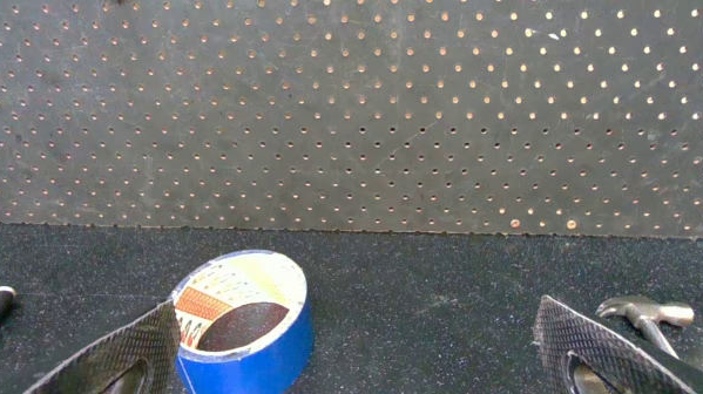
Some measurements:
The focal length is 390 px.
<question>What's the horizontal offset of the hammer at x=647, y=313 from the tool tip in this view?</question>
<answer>right: 20 centimetres</answer>
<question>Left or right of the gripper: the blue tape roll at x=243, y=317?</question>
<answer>left</answer>
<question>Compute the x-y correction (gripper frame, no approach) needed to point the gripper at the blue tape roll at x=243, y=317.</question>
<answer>left: 9 centimetres, then down: 15 centimetres</answer>
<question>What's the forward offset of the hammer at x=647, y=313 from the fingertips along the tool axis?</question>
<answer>~12 centimetres</answer>
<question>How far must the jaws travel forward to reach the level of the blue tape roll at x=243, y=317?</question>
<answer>~13 centimetres</answer>
